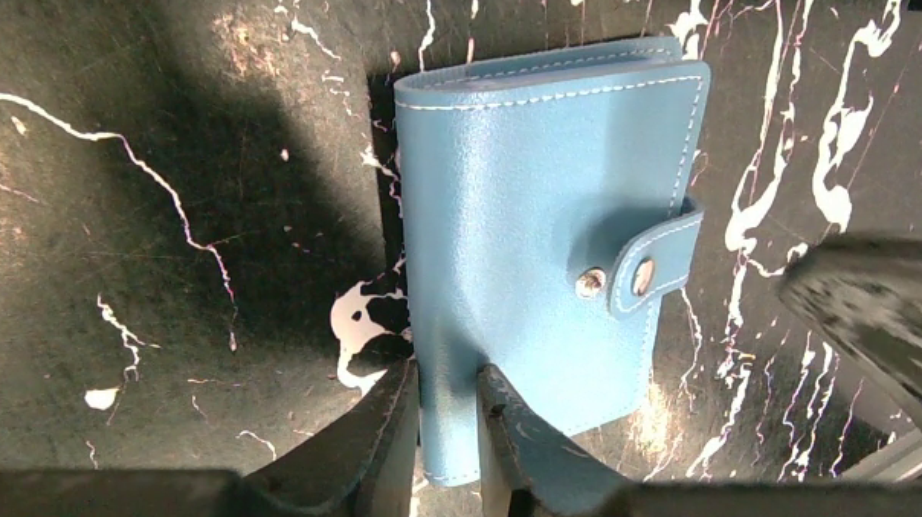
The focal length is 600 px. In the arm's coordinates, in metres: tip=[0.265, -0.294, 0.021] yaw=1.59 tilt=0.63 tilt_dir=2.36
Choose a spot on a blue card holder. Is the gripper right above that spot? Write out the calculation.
Blue card holder: pixel (541, 215)
Where the gripper would land: (444, 375)
Offset right in the picture ≈ 0.018 m
Offset up in the picture ≈ 0.042 m
Picture right, in the arm's axes = (cos(yaw), sin(yaw)) = (cos(1.59), sin(1.59)) = (-0.019, 1.000)
Picture up, in the arm's axes = (-sin(yaw), cos(yaw)) = (-1.000, -0.019)
Move = offset right * picture right + offset up * picture up = 0.018 * (-0.019, 1.000) + 0.042 * (-1.000, -0.019) = (-0.042, 0.017) m
Target = tip + move = (0.265, -0.294) + (-0.042, 0.017) = (0.223, -0.277) m
Length of the move = sqrt((-0.042)^2 + 0.017^2) = 0.045 m
Lined up (within 0.02 m)? 0.045 >= 0.02, so no
